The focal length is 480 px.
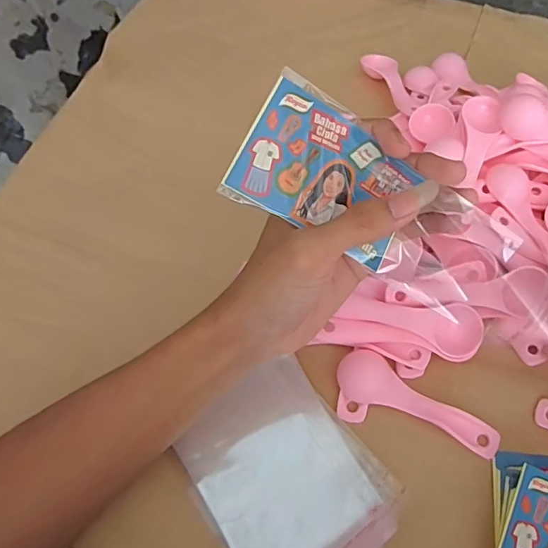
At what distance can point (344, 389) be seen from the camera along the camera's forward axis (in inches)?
12.65

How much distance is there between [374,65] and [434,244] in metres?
0.227

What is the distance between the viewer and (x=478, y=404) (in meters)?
0.308

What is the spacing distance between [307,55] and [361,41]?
65 mm

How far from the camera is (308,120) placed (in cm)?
24.2

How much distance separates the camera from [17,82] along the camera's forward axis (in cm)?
102.6

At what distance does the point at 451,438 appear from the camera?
0.967 ft

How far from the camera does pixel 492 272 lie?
1.032ft

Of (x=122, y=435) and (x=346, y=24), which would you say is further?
(x=346, y=24)

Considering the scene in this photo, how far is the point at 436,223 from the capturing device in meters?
0.257

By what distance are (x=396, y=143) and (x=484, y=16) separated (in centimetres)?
39.2

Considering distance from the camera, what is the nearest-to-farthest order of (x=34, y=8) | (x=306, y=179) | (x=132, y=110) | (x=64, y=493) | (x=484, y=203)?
(x=306, y=179)
(x=64, y=493)
(x=484, y=203)
(x=132, y=110)
(x=34, y=8)

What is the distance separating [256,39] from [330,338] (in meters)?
0.349

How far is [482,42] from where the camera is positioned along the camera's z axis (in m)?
0.488

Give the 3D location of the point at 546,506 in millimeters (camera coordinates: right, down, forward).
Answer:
(154, 132, 246)

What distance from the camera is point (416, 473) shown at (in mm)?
289

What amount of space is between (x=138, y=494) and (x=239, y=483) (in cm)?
6.0

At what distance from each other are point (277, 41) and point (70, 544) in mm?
471

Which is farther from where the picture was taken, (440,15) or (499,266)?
(440,15)

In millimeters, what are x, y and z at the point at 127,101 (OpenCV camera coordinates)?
(-127, -158, 486)

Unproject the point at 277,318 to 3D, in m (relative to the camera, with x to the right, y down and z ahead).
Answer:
(0.004, 0.023, 0.254)

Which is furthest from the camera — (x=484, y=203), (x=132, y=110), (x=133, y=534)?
(x=132, y=110)
